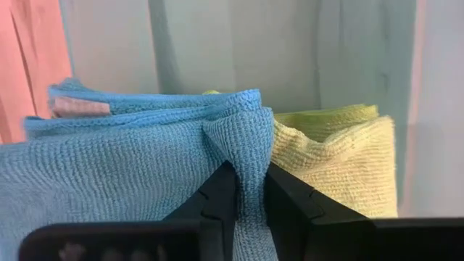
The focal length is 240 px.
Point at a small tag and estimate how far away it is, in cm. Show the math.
Location: (69, 107)
Edge pixels: (52, 107), (109, 107)
Size in the image = 109 − 52 = 57 px
Physical size ≈ 2.8 cm
Depth = focal length × physical size ÷ size in the image = 240 × 2.8 ÷ 57 = 11.8 cm
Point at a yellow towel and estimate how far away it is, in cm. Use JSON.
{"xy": [334, 147], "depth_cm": 10.4}
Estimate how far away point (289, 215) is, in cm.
7.3
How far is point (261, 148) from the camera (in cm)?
9.1
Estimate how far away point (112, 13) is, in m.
0.17
